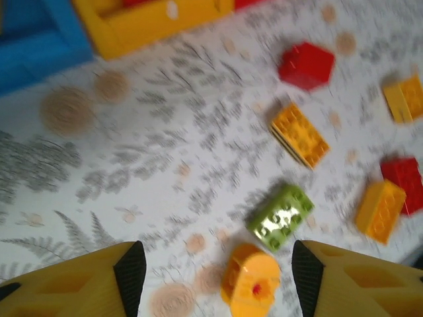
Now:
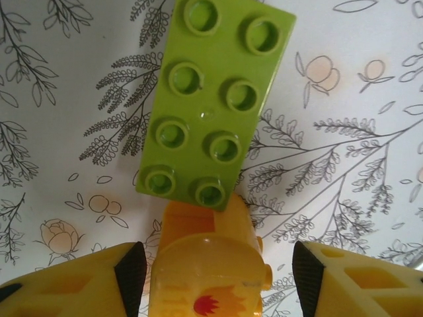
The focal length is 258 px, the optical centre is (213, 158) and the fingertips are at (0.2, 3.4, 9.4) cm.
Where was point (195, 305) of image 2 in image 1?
[253, 288]
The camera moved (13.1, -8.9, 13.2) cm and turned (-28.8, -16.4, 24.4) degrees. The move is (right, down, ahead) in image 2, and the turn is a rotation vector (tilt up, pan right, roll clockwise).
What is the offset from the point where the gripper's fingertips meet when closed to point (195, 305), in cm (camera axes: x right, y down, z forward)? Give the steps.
Match in image 1: (253, 288)
Lens distortion: small
With the camera's turn undone = (253, 288) rotated by (28.8, 16.4, -24.4) degrees = (351, 114)
Disparity in y = 114 - 305 = -191 px
Pixels from centre = 114 - 158 = -44 px
Depth = (focal length * move down - pixels from centre * move ahead) / disparity = (258 * (-8.9) - (-44) * 13.2) / (-191) = (-2296.2 - (-580.8)) / (-191) = -1715.4 / (-191) = 9.0 cm
Right of the camera = (x - centre x) * depth / focal length = (195 - 213) * 9.0 / 258 = -0.6 cm
Down from the camera = (y - centre y) * depth / focal length = (305 - 158) * 9.0 / 258 = 5.1 cm
Offset = (right, down, depth) - fingertips = (-0.6, 5.1, 9.0) - (0.2, 3.4, 9.4) = (-0.8, 1.7, -0.4) cm
Between the fingers? maybe
